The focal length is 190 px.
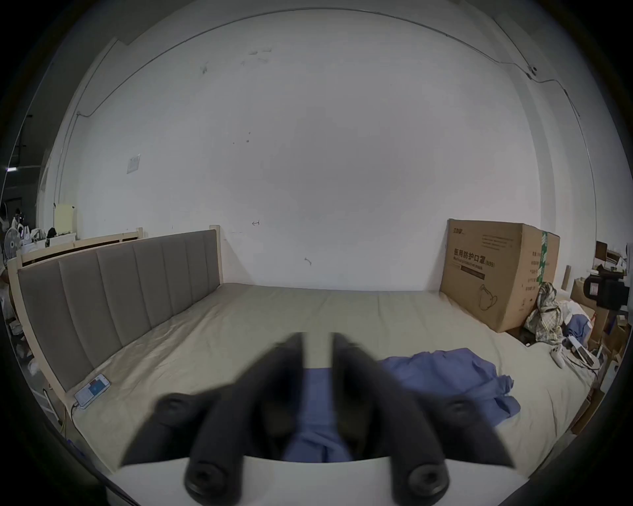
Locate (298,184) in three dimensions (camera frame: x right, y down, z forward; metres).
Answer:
(-0.110, -0.413, 1.063)

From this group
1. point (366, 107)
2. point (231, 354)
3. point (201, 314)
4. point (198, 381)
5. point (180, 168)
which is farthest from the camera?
point (180, 168)

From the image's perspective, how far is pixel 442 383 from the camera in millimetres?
358

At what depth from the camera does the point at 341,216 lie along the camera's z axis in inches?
42.68

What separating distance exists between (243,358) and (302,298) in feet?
1.731

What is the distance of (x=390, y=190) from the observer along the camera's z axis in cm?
103.9

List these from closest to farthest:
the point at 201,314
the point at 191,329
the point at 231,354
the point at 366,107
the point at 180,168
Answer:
the point at 231,354 < the point at 191,329 < the point at 201,314 < the point at 366,107 < the point at 180,168

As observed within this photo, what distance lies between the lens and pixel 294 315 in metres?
0.800

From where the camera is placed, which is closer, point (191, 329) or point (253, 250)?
point (191, 329)

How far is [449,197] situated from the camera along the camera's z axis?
101.3 centimetres

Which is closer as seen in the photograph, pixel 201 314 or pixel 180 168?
pixel 201 314

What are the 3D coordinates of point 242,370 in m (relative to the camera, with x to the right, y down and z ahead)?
(-0.211, 0.333, 0.440)

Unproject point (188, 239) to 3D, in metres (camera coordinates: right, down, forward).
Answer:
(-0.649, -0.070, 0.803)

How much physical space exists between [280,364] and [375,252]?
110.3cm

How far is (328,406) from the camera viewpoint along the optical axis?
0.341m

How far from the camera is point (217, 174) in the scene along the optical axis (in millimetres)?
1071

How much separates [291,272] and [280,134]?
885 millimetres

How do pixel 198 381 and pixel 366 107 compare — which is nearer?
pixel 198 381

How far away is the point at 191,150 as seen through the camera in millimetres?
1044

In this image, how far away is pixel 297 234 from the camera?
3.664ft

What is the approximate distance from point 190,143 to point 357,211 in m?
1.331

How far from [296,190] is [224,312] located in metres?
0.779

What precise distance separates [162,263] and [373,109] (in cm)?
145.4
